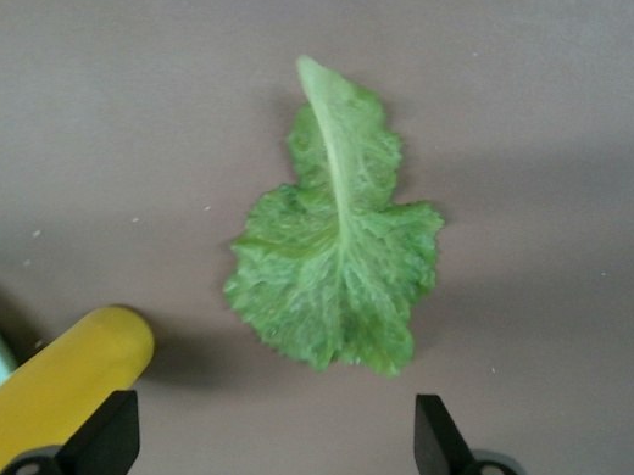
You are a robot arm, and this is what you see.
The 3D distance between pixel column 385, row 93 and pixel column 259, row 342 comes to 6.4 inches.
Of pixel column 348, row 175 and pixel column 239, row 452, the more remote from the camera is pixel column 239, row 452.
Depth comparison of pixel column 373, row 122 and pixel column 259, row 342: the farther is pixel column 259, row 342.
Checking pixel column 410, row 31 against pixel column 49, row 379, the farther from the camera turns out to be pixel column 410, row 31.
